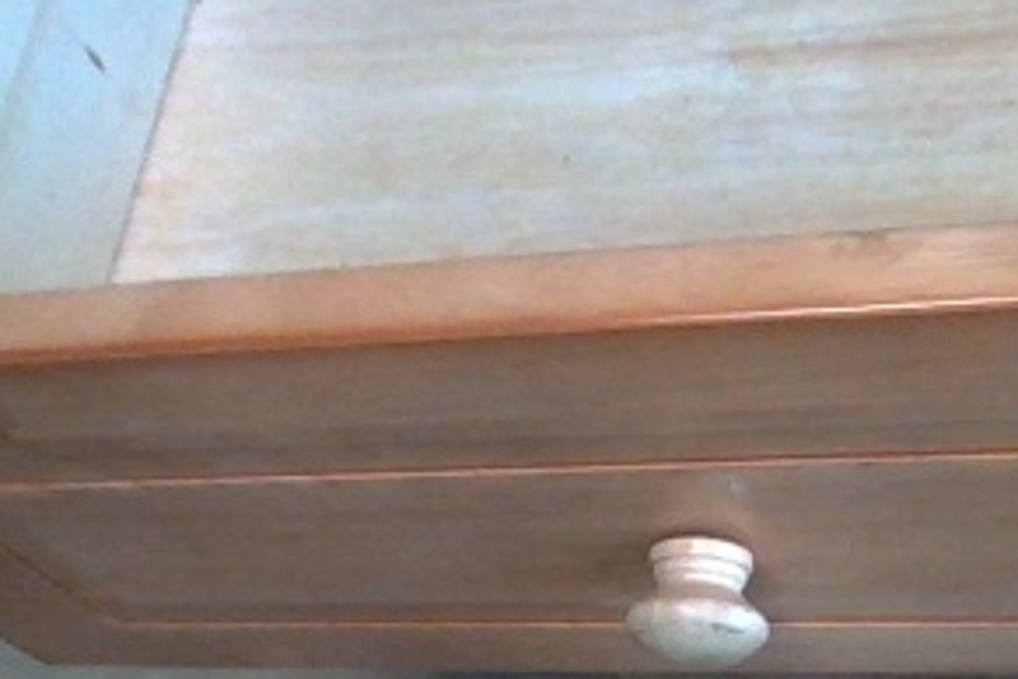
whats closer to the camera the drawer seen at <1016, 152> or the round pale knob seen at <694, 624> The round pale knob
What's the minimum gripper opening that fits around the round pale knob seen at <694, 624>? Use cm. ~1.9 centimetres
